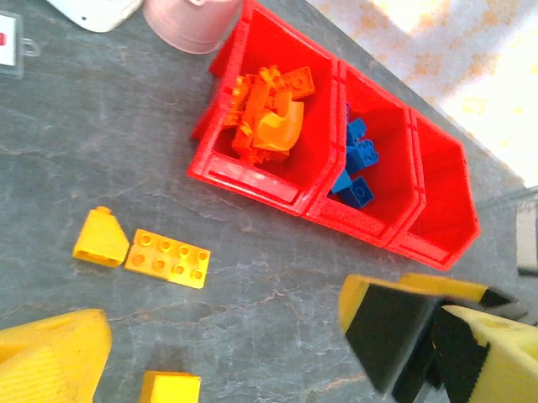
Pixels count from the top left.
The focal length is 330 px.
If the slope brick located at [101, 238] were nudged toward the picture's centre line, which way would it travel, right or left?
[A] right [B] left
A
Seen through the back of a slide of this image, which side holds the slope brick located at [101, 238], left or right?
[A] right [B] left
A
